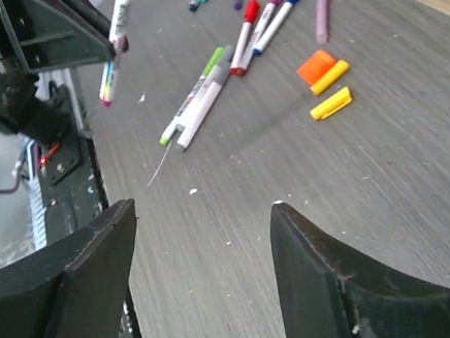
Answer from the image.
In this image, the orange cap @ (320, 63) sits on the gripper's right.
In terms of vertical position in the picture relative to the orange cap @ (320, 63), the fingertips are further down.
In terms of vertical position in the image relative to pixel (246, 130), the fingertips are further down.
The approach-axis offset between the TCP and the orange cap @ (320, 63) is 0.26 meters.
